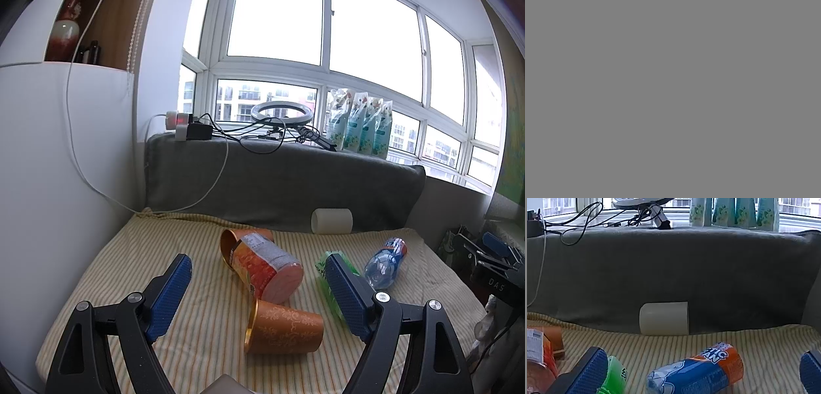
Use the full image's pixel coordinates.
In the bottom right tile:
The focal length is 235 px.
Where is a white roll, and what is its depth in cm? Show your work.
Position in the image: (665, 319)
Edge pixels: (638, 320), (688, 318)
Span in pixels = √((688 - 638)² + (320 - 318)²) = 50 px
Real span ≈ 9.9 cm
Depth = focal length · real span / span in pixels = 235 · 9.9 / 50 = 46.5 cm
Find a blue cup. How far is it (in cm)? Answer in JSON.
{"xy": [697, 378], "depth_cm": 26.7}
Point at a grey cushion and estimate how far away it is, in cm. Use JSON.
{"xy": [659, 272], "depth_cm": 47.8}
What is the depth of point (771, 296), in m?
0.498
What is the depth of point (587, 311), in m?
0.497
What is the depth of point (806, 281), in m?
0.483
